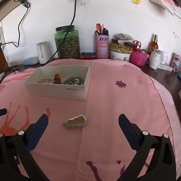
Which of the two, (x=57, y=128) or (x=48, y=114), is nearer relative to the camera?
(x=57, y=128)

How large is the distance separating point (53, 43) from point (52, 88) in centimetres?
33.4

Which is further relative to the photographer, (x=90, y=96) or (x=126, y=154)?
(x=90, y=96)

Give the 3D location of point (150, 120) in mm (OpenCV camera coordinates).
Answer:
(141, 67, 152)

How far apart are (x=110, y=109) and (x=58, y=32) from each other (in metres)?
0.354

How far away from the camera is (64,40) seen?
298 mm

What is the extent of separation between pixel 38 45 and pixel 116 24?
1.278 feet

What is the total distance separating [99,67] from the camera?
31.5 cm

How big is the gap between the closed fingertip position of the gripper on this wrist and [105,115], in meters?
0.062

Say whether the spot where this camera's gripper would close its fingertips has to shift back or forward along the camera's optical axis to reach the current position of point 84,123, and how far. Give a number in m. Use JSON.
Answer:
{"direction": "forward", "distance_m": 0.026}

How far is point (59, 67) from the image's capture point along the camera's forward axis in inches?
9.96

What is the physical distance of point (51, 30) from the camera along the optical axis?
328mm

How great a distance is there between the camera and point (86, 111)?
7.14 inches

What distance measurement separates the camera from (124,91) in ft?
0.730

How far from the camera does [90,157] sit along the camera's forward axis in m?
0.111

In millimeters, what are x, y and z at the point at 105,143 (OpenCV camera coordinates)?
(28, 93, 128)

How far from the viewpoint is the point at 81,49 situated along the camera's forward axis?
408 mm

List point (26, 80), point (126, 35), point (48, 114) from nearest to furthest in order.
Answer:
point (48, 114)
point (26, 80)
point (126, 35)

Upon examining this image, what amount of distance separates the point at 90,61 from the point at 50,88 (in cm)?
22.2

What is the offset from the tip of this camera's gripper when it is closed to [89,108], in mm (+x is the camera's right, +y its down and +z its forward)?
(7, 2, 58)

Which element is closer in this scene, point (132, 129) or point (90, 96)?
point (132, 129)

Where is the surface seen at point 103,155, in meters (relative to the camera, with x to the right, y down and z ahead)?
(0.024, 0.108, 0.111)

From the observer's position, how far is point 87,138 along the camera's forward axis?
137 mm

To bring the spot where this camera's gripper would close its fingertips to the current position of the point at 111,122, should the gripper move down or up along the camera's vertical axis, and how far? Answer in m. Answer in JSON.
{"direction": "down", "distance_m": 0.026}

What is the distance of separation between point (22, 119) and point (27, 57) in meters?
0.477

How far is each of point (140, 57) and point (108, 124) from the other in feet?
1.118

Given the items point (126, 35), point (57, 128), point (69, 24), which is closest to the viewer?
point (57, 128)
